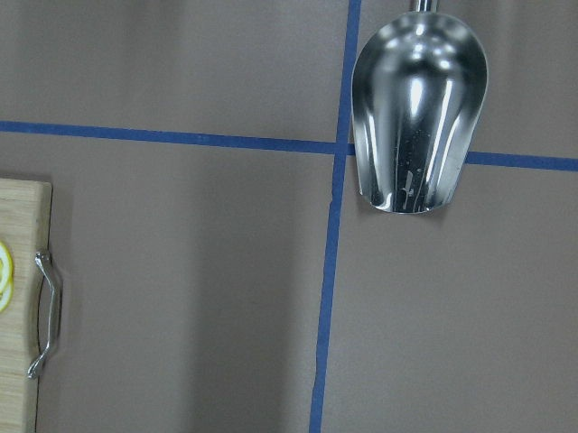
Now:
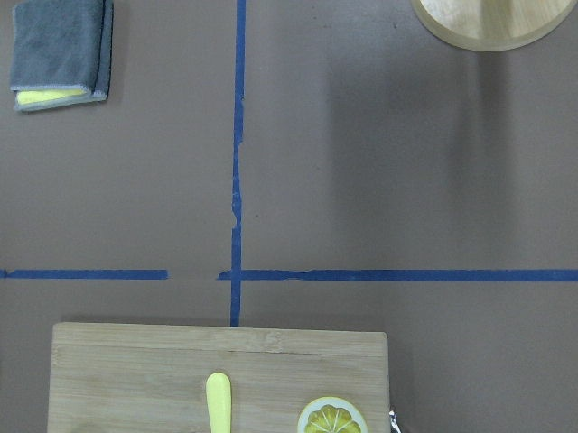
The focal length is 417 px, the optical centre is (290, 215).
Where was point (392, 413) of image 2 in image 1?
[39, 253]
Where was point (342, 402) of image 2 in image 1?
out of view
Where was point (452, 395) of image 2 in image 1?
[101, 243]
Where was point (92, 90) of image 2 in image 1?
out of view
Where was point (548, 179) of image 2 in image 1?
[208, 46]
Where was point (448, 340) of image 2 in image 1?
[104, 193]
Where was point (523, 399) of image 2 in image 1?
[159, 249]
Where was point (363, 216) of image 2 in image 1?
[44, 69]
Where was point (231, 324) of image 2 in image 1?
out of view
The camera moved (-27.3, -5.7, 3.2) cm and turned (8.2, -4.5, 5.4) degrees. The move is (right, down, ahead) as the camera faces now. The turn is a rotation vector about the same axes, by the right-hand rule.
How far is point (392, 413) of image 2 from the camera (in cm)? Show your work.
In image 1: (39, 253)
Lens distortion: small
Corrected for the turn = (39, 253) rotated by (-8.2, 4.5, -5.4) degrees = (83, 333)
Parallax in x = 83 - 392 = -309 px
Pixels from centre = 83 - 290 = -207 px
Depth = (focal length · move right - pixels from centre · move ahead) / parallax = (417 · (-27.3) - (-207) · 3.2) / (-309) = (-11384.1 - (-662.4)) / (-309) = -10721.7 / (-309) = 34.7 cm
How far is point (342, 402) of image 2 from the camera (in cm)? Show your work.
In image 1: out of view, so can't triangulate
Depth by eye ≈ 34.8 cm
